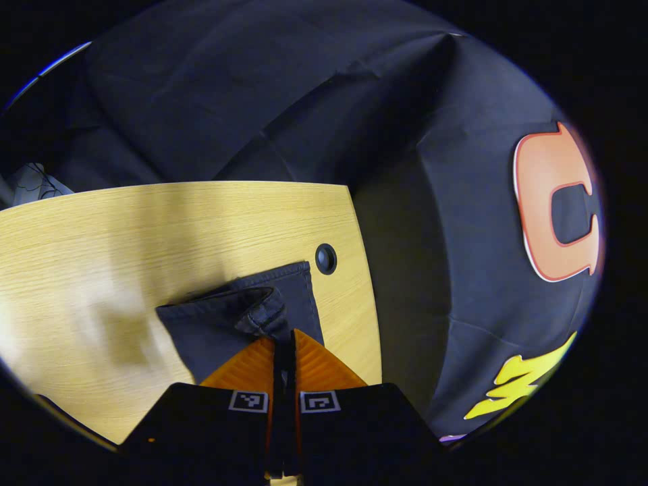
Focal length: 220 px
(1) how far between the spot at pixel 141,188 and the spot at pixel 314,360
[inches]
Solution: 9.2in
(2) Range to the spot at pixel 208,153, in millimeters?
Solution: 477mm, roughly.
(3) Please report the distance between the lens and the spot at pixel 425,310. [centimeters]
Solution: Around 39.8cm.
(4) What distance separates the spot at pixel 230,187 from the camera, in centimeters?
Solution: Estimated at 24.5cm.
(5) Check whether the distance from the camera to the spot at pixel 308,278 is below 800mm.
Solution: yep
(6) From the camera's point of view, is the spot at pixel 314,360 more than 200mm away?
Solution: nope
